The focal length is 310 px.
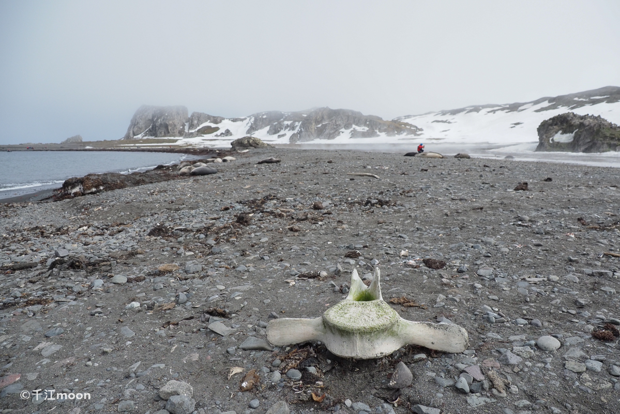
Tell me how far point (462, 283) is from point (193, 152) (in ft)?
185

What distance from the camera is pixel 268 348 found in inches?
131

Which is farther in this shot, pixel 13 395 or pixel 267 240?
pixel 267 240

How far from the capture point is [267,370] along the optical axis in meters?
3.03

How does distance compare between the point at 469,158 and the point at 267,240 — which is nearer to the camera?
the point at 267,240

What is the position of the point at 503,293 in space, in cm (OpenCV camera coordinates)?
(255, 114, 414)

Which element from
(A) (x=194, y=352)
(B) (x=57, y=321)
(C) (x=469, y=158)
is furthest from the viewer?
(C) (x=469, y=158)

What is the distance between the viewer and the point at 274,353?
128 inches

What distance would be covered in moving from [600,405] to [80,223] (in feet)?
38.2

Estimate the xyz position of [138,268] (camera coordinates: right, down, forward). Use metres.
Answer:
(-3.15, 1.13, 5.77)

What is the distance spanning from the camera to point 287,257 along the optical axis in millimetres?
5972

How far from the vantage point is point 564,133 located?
33002mm

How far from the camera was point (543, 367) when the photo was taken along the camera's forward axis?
2.76m

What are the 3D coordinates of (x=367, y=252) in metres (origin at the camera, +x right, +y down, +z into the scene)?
(1.09, 0.86, 5.95)

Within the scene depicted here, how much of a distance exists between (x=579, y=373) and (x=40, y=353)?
5.24 m

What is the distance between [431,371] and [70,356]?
3661mm

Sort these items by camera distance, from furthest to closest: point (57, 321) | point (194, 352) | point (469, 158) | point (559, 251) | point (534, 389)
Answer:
point (469, 158), point (559, 251), point (57, 321), point (194, 352), point (534, 389)

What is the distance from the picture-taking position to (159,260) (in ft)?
20.2

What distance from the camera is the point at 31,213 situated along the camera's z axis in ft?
37.0

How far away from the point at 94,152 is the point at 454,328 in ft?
277

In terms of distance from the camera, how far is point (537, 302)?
3.86 meters

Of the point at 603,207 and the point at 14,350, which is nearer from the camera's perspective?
the point at 14,350

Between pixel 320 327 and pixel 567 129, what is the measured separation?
41304mm
